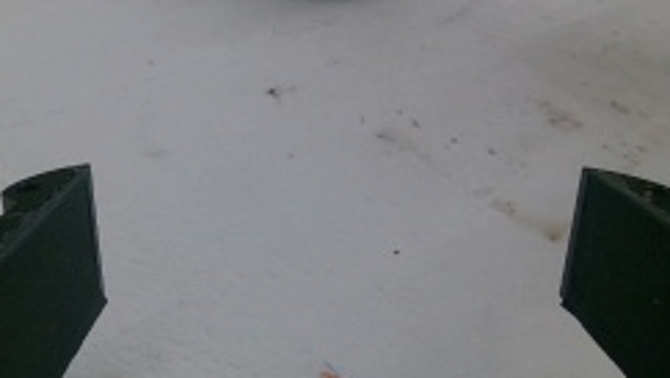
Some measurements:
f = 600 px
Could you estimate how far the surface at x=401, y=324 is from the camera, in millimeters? 159 mm
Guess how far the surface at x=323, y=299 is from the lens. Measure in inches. 6.4 in
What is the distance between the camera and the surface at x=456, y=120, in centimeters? 24.4 cm
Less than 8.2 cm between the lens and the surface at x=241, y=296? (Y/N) N
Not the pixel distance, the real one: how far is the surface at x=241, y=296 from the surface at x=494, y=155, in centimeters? 11.5 cm
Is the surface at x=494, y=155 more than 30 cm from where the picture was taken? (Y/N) N
